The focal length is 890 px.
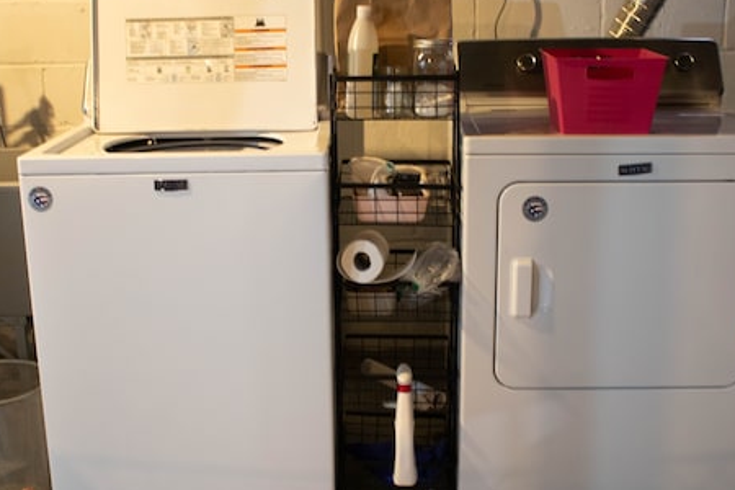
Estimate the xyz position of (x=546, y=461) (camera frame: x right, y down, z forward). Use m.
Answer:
(0.39, 0.48, 1.99)

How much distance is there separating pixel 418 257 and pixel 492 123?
0.36 metres

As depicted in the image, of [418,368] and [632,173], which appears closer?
[632,173]

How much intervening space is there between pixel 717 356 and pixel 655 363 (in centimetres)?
13

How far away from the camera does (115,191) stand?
178cm

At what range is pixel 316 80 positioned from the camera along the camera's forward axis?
6.97 feet

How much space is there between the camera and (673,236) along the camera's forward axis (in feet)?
6.11

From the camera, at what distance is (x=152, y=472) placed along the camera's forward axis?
195cm

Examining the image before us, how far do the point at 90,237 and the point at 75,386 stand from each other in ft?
1.10

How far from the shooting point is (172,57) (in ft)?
7.03

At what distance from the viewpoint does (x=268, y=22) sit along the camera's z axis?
6.99ft

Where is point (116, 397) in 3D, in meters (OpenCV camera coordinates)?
(-0.54, 0.33, 1.90)

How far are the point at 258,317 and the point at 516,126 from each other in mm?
707

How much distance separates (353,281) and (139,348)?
0.48 metres

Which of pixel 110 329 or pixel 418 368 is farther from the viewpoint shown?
pixel 418 368

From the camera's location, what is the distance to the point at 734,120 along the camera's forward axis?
2076 millimetres

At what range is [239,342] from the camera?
1858mm

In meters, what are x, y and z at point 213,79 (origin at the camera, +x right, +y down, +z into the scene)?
(-0.37, -0.40, 2.13)

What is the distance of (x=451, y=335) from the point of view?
2054 millimetres

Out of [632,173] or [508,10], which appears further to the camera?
[508,10]

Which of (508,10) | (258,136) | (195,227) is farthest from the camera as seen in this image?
(508,10)

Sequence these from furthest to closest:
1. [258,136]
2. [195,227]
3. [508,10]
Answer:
[508,10] > [258,136] > [195,227]

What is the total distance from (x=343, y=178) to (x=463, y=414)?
596mm
